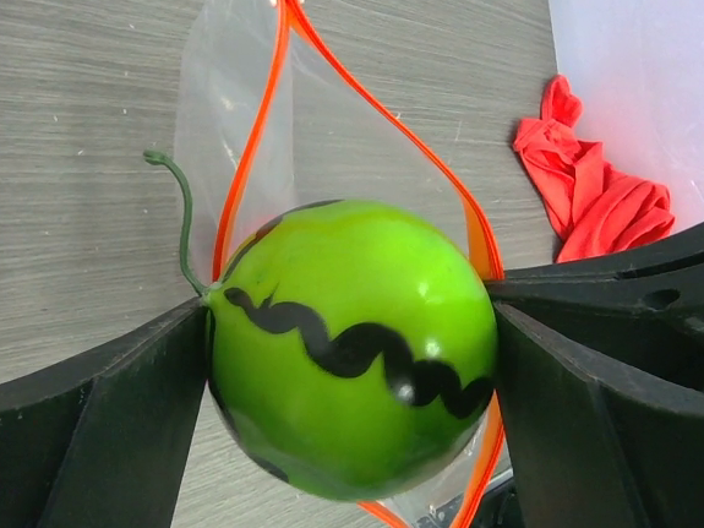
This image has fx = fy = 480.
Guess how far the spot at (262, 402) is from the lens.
4.3 inches.
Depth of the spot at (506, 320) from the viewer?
5.1 inches.
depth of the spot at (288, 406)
4.1 inches.
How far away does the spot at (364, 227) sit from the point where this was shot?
4.6 inches.
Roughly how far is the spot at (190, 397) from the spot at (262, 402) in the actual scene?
1.2 inches.
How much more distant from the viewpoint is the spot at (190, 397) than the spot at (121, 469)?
1.4 inches.
